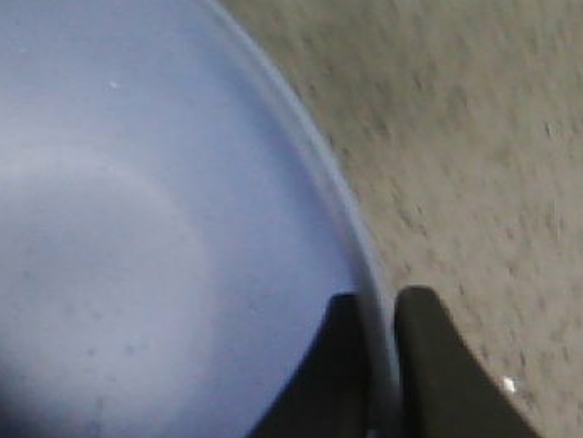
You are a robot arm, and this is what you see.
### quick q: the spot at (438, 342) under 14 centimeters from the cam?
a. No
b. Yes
b

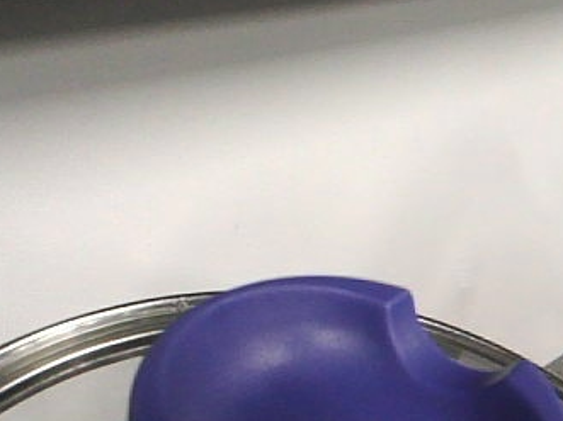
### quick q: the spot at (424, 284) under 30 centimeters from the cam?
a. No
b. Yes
a

